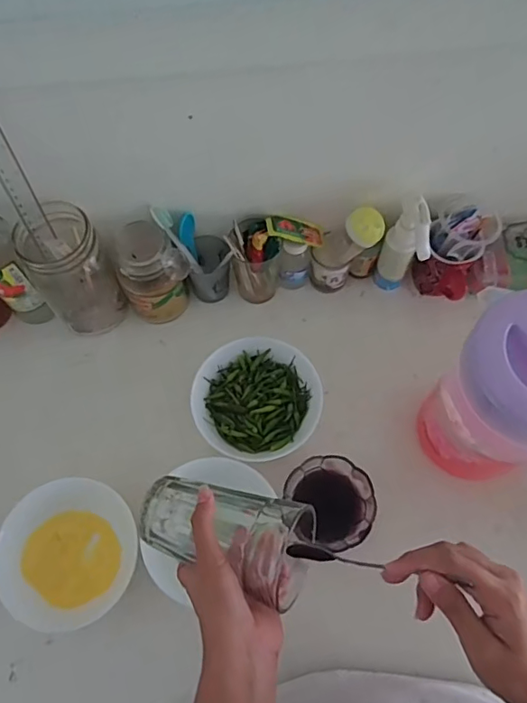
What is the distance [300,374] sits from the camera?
2.033ft

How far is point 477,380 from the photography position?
43.8 centimetres

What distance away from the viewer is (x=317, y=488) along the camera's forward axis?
1.954ft

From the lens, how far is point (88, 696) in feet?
1.722

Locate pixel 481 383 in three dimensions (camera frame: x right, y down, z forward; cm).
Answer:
(17.7, 2.6, 43.5)

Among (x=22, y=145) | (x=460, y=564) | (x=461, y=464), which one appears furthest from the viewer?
(x=461, y=464)

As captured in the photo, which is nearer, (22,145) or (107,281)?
(22,145)

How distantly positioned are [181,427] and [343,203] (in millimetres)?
350

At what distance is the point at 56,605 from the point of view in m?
0.532

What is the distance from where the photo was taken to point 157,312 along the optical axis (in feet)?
2.140

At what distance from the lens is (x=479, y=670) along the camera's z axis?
0.333m

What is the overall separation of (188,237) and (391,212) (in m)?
0.236

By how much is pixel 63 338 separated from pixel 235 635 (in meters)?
0.503

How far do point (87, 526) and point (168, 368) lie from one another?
0.763 feet

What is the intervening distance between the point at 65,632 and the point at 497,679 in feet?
1.345

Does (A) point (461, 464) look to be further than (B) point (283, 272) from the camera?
No

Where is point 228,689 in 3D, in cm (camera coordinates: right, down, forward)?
(-2.1, 20.6, 31.8)

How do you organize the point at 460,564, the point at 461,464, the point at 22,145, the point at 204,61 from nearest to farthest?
the point at 460,564 → the point at 22,145 → the point at 461,464 → the point at 204,61

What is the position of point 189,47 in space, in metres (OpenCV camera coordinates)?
(-0.083, -0.341, 0.587)

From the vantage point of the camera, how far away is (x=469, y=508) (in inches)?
23.42

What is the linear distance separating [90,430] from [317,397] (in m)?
0.304

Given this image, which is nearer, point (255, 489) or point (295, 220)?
point (255, 489)

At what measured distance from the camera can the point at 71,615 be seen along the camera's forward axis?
1.753 feet
